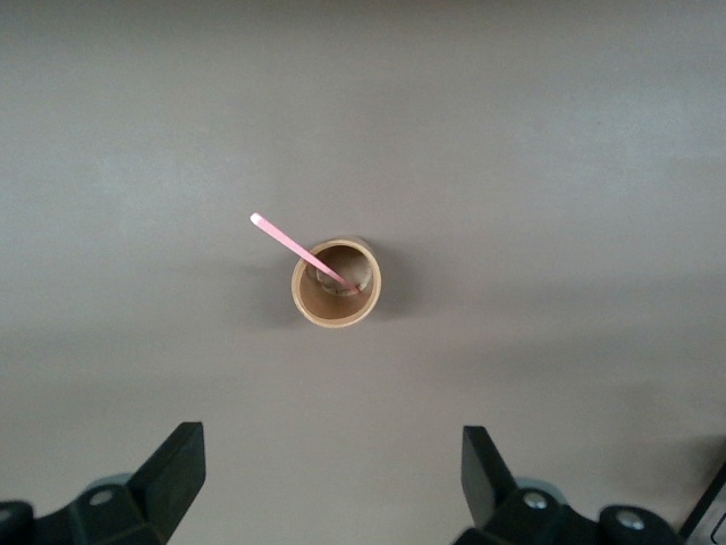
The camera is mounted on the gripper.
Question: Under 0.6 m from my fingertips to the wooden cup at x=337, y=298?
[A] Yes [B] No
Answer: A

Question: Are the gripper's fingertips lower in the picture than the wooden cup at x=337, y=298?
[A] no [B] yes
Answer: B

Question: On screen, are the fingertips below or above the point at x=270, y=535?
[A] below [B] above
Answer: B

